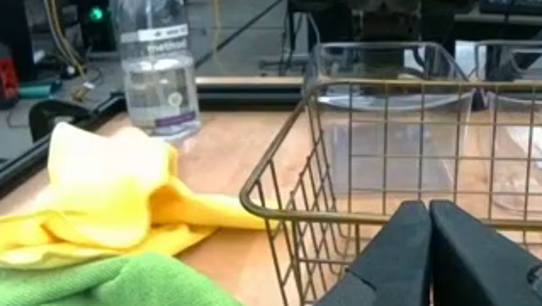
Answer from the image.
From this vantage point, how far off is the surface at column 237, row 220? ~46.5 cm
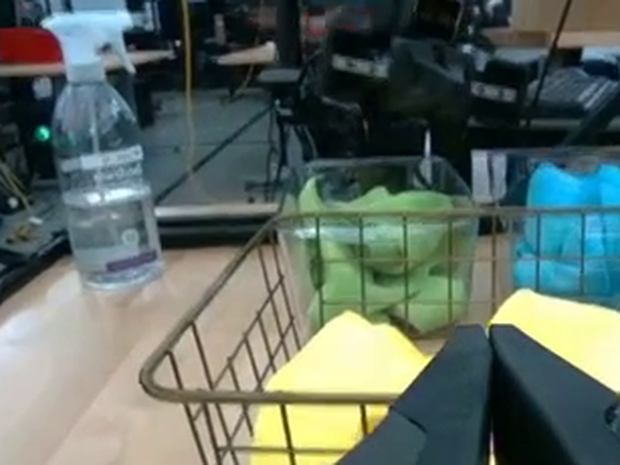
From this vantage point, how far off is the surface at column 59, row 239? ~79.0 cm
